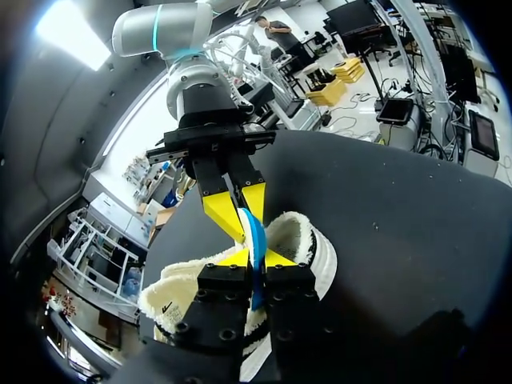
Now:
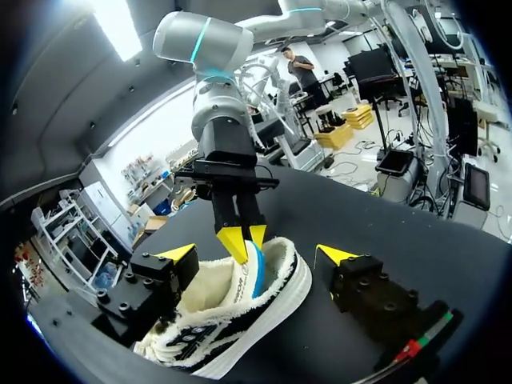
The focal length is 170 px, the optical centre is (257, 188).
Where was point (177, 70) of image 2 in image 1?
[151, 62]
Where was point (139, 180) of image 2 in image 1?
[141, 178]
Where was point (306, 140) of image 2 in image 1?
[299, 101]
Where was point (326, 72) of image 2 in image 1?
[306, 32]
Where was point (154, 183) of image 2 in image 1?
[156, 177]
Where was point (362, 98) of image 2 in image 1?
[348, 52]
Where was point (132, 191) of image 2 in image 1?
[137, 191]
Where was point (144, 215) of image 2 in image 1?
[154, 211]
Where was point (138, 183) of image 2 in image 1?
[141, 182]
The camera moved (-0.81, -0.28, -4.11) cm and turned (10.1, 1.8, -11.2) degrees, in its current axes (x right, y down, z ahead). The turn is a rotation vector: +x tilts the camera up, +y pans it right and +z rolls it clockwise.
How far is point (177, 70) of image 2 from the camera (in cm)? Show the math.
Same point in image 1: (151, 62)
Lens distortion: too large to triangulate
Estimated depth ~ 338.8 cm
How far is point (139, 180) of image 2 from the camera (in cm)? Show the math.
Same point in image 1: (141, 178)
Lens distortion: too large to triangulate
Estimated depth ~ 401.0 cm
